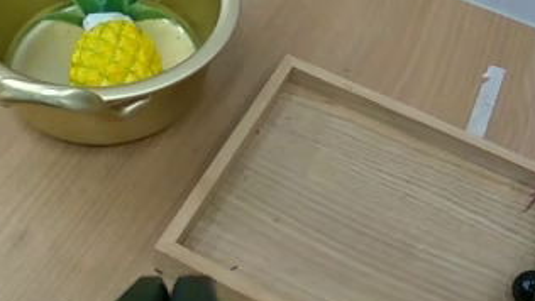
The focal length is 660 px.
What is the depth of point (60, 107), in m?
0.31
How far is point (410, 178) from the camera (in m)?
0.40
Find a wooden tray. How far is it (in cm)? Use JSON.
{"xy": [366, 227], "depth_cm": 37.3}
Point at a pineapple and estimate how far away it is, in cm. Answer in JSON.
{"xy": [117, 53], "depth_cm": 37.5}
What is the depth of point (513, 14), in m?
0.50
